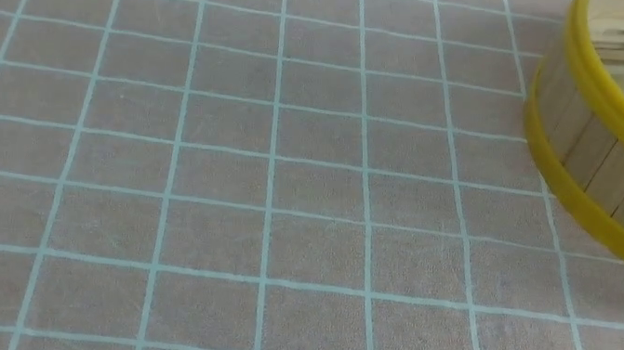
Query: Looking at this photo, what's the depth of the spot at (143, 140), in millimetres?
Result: 416 millimetres or so.
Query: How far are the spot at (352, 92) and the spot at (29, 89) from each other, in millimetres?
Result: I get 172 millimetres.
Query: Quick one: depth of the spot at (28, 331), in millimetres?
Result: About 333 millimetres.
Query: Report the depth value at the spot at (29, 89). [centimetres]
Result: It's 43 centimetres away.
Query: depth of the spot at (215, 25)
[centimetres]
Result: Around 49 centimetres.
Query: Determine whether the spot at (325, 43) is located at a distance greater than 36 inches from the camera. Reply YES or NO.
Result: NO
